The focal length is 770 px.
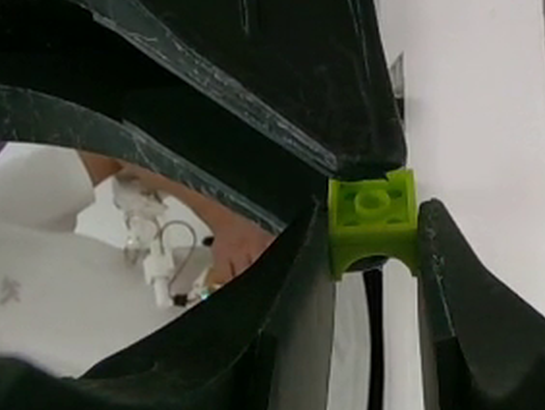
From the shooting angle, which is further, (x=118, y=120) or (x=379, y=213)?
(x=118, y=120)

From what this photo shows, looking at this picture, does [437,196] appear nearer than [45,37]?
No

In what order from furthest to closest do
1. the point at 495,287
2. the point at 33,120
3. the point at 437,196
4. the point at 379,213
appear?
the point at 437,196
the point at 33,120
the point at 379,213
the point at 495,287

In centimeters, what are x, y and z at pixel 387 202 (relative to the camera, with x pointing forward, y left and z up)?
(13.6, -2.1, 0.1)

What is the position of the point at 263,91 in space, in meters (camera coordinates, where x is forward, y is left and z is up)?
(0.138, 0.001, 0.020)

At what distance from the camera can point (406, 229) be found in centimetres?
13.0

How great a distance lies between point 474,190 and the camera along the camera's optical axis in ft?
2.437

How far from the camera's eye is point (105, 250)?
1.064 metres

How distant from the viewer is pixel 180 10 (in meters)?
0.150

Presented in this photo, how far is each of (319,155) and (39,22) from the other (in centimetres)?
9.9

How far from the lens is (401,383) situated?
976 millimetres

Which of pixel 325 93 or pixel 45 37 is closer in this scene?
pixel 325 93

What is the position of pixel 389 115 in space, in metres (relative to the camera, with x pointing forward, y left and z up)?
(0.134, -0.021, 0.016)

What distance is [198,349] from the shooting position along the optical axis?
8.4 cm

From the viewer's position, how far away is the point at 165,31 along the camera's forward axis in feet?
0.480

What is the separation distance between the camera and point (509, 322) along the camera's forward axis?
3.37 inches

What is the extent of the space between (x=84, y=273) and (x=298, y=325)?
0.986 meters

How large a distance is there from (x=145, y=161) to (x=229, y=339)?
106 mm

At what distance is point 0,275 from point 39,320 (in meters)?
0.073

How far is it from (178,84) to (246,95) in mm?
53

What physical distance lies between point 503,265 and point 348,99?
0.571 m

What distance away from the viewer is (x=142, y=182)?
3.353 ft

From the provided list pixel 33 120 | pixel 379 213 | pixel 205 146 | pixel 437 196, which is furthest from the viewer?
pixel 437 196
